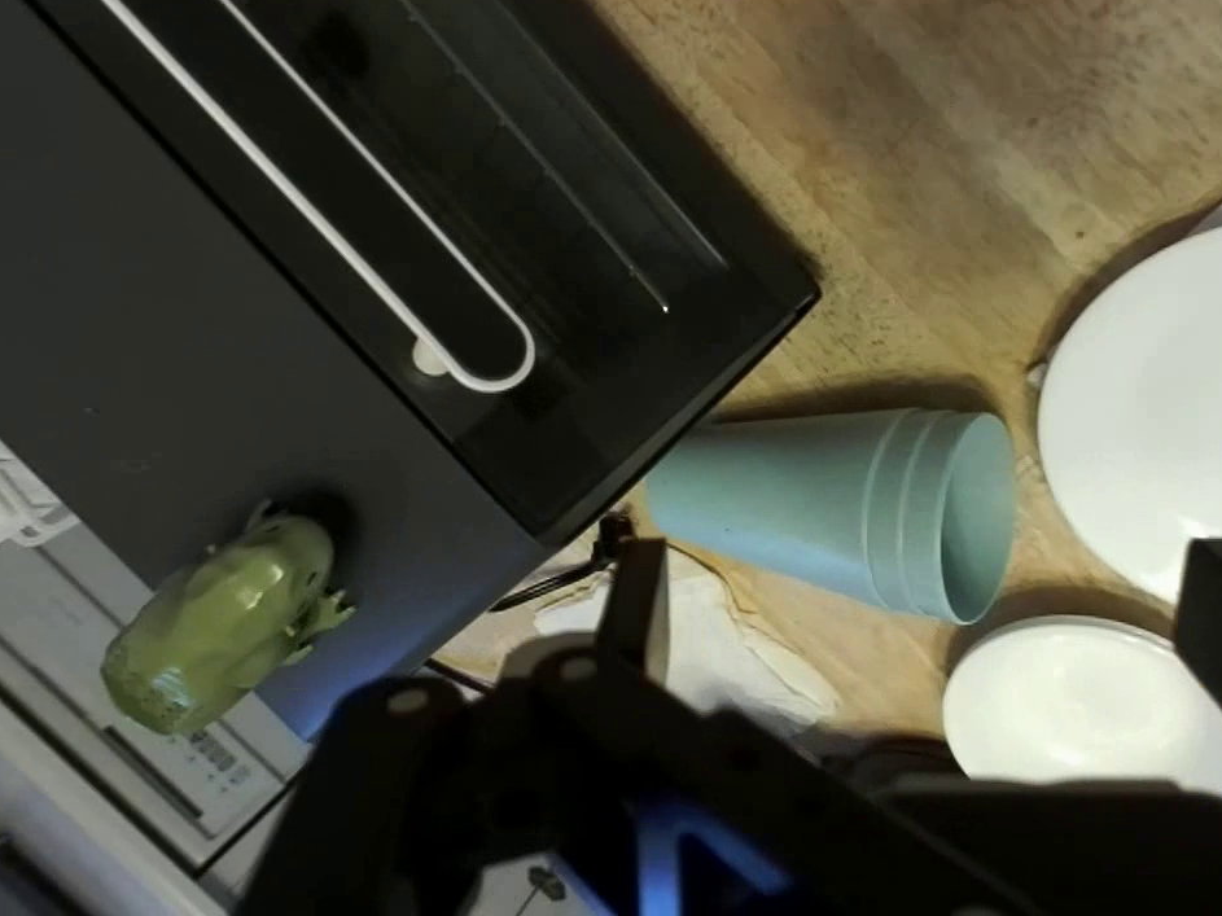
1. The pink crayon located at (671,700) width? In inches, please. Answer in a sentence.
There isn't a pink crayon in this view.
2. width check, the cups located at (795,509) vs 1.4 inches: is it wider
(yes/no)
Yes.
